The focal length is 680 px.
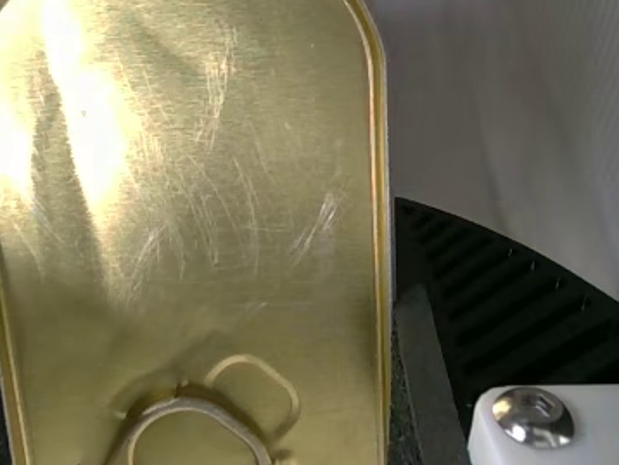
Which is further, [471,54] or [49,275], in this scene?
[471,54]

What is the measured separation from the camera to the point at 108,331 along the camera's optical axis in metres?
0.09

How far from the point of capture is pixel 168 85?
8.2 cm

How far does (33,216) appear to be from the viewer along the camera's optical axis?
0.08 meters

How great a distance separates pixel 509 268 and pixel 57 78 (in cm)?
6.4

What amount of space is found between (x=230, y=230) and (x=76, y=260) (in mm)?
20

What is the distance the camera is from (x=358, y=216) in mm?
90

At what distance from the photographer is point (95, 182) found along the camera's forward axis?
0.08m

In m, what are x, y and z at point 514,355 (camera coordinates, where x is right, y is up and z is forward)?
(0.023, -0.014, 0.080)

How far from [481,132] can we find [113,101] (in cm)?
19.0

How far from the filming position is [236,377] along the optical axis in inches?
3.61

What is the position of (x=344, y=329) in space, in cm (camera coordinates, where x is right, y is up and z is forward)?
(0.5, -1.3, 9.3)

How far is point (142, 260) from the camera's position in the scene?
0.284ft

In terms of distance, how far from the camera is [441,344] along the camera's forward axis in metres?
0.08

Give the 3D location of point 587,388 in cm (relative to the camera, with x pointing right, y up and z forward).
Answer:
(2.7, -1.5, 6.9)

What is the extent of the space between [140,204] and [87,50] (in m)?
0.02

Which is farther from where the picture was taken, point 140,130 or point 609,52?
point 609,52

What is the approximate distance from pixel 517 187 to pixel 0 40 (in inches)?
7.96

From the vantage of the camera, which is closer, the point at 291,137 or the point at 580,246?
the point at 291,137

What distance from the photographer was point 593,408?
6.7cm

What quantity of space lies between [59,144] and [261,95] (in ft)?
0.09
